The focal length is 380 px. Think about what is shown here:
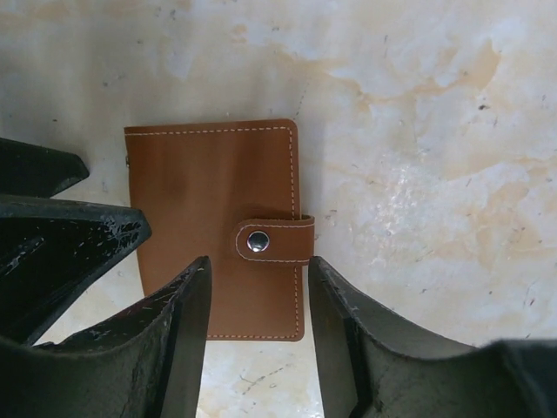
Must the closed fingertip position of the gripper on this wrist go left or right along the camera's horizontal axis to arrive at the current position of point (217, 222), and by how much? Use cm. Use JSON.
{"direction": "left", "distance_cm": 2.1}

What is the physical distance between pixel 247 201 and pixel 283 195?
16 millimetres

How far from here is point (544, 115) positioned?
0.558 feet

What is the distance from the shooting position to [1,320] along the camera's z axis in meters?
0.108

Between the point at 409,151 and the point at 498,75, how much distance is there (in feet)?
0.162

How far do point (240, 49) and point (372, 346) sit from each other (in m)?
0.145

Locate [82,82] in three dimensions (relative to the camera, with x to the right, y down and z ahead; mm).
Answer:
(-93, -60, 175)

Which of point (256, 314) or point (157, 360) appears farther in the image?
point (256, 314)

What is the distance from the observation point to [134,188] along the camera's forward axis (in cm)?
17.1

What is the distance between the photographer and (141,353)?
0.205 feet

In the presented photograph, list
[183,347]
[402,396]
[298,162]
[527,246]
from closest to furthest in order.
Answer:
[402,396]
[183,347]
[298,162]
[527,246]

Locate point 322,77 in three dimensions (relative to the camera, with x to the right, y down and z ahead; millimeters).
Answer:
(20, -59, 170)

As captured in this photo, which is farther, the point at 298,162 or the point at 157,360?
the point at 298,162

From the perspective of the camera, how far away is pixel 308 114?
6.87 inches

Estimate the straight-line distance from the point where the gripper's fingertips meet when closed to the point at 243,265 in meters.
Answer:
0.027

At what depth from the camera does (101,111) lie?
0.178 m

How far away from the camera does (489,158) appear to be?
175mm

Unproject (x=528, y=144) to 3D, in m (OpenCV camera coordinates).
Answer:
(0.114, -0.029, 0.173)

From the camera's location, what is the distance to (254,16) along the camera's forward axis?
166mm

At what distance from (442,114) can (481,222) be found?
0.182 ft

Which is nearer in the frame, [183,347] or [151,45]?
[183,347]

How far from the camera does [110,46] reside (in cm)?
17.1

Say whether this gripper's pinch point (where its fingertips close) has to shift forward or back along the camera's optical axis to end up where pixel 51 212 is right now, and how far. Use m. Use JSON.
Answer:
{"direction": "back", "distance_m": 0.040}

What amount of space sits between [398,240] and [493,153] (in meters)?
0.059

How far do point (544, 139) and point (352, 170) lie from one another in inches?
3.43

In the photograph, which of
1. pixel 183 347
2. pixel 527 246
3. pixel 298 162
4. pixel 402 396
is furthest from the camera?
pixel 527 246

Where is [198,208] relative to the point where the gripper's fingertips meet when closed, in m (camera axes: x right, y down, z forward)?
(-0.029, -0.022, 0.021)
